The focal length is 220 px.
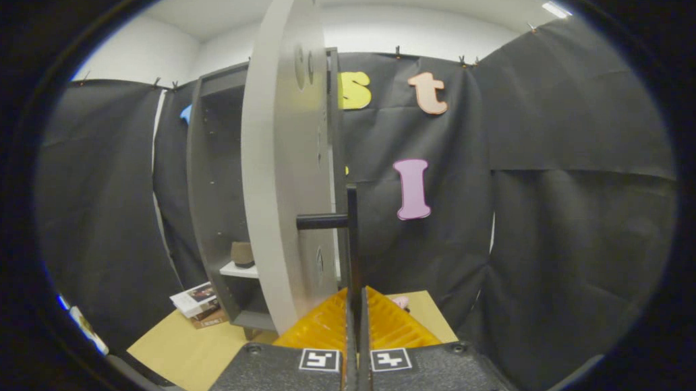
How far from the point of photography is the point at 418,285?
100.2 cm

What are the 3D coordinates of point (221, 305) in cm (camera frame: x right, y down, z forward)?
(-38.8, 37.6, 48.9)

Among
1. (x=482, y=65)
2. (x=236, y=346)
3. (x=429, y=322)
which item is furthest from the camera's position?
(x=482, y=65)

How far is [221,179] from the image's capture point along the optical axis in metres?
0.59

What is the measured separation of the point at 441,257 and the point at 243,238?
0.91 m

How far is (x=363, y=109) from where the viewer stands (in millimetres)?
954

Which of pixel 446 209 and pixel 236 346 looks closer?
pixel 236 346

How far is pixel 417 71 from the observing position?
0.93 metres

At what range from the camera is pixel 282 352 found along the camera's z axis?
0.172 feet

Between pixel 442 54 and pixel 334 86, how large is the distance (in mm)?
1061

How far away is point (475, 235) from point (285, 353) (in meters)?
1.14

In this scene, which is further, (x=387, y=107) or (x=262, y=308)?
(x=387, y=107)

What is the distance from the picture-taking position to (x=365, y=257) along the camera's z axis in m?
0.99

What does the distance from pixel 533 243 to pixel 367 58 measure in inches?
51.52

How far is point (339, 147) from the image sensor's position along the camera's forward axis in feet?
1.39

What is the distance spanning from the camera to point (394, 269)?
99.7 cm

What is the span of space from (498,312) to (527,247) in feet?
1.49

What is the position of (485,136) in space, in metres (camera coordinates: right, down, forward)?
(0.703, -0.358, 0.912)

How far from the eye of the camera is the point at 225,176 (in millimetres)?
608

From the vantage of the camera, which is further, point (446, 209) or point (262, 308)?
point (446, 209)

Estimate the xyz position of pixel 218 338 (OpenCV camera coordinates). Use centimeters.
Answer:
(-48.5, 59.4, 50.6)

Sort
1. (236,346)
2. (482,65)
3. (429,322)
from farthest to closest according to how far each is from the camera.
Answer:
(482,65) → (429,322) → (236,346)

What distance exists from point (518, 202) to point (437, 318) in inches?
26.62
